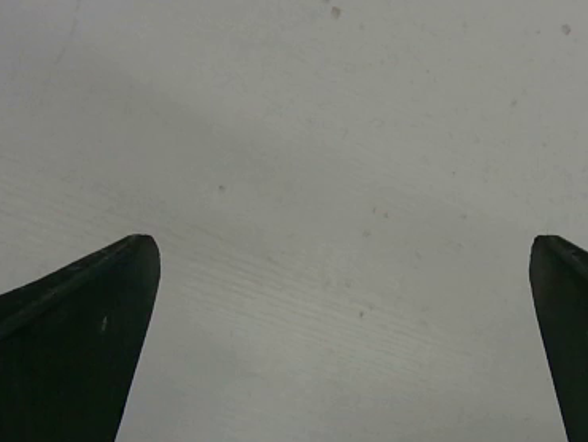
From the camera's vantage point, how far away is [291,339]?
327mm

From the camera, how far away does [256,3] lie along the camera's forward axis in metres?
0.357

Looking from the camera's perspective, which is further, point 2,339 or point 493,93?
point 493,93

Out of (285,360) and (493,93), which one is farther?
(493,93)

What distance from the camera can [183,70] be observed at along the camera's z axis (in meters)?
0.338

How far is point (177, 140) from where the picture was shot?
330mm

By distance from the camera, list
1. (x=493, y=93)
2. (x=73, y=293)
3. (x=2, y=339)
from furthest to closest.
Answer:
(x=493, y=93), (x=73, y=293), (x=2, y=339)

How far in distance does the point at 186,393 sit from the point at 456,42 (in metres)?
0.266

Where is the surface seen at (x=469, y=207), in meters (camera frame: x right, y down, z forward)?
(0.107, -0.008, 0.370)

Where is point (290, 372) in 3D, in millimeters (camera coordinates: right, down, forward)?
(-1, 77, 323)

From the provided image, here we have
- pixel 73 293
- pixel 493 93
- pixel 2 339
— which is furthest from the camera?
pixel 493 93

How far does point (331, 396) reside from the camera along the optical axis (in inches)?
12.88

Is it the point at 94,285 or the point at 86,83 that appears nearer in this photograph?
the point at 94,285

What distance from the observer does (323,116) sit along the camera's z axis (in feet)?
1.163

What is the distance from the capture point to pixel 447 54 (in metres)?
0.387

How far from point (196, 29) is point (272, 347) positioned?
176mm

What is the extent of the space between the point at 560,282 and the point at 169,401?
227 millimetres

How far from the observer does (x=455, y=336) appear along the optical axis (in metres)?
0.352

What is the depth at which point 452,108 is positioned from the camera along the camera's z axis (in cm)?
38.0

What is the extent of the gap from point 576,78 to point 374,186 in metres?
0.184

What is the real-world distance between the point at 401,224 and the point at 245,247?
9.1 centimetres

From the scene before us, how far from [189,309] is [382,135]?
146 millimetres

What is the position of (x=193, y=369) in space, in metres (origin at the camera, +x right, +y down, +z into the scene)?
(-0.048, 0.071, 0.311)
